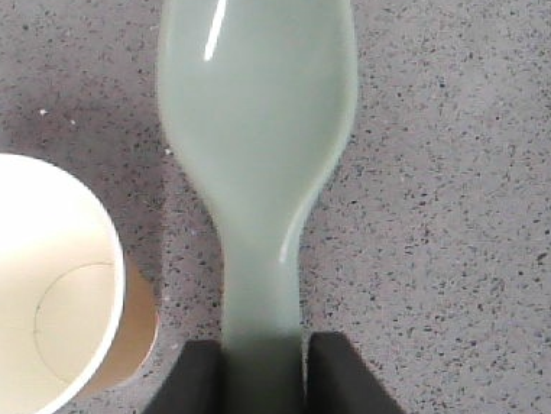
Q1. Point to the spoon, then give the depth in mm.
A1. x=261, y=75, 142 mm

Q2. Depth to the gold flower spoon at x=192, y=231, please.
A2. No gold flower spoon in view, so I can't say.

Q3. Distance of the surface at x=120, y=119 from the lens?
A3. It's 375 mm away.

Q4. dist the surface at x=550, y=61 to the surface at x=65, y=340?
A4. The distance is about 280 mm.

